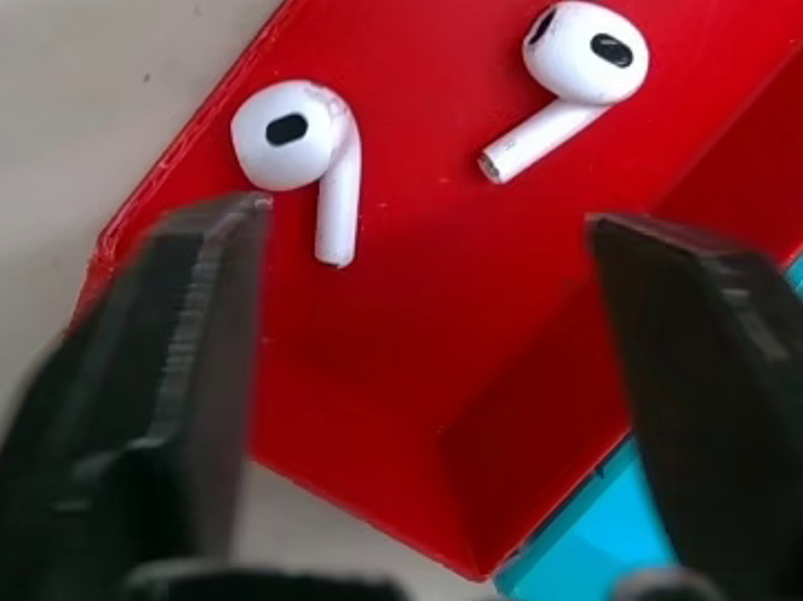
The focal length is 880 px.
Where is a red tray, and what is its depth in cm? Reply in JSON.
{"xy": [442, 393], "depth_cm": 15.9}
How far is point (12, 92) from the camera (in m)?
0.131
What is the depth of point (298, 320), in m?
0.150
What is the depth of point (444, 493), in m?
0.149
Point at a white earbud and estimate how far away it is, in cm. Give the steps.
Location: (296, 131)
Opposite edges: (255, 93), (358, 212)
Apparent size = √((358 - 255)² + (212 - 93)²) = 157 px
Physical size ≈ 2.5 cm
Distance = focal length × physical size / apparent size = 880 × 2.5 / 157 = 14.0 cm
